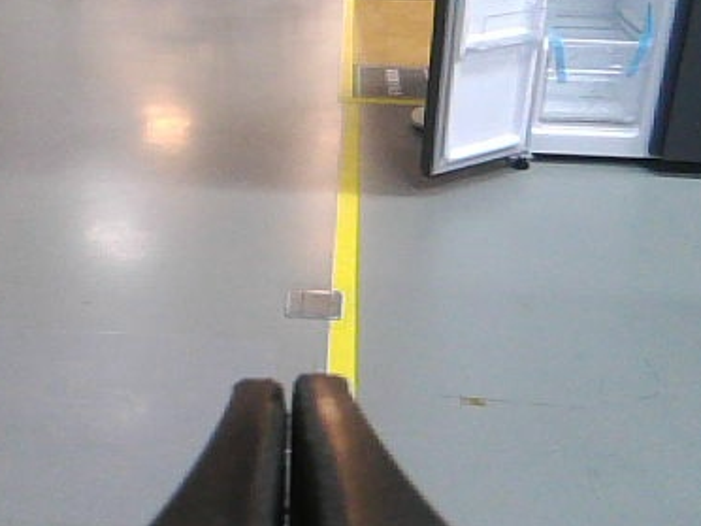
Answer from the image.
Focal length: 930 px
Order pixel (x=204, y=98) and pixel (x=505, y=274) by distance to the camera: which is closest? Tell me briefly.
Closer: pixel (x=505, y=274)
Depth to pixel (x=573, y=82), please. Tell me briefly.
The camera is 277 cm from pixel (x=573, y=82).
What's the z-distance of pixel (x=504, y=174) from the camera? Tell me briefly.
269 cm, roughly.
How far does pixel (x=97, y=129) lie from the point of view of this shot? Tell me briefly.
The depth is 290 cm.
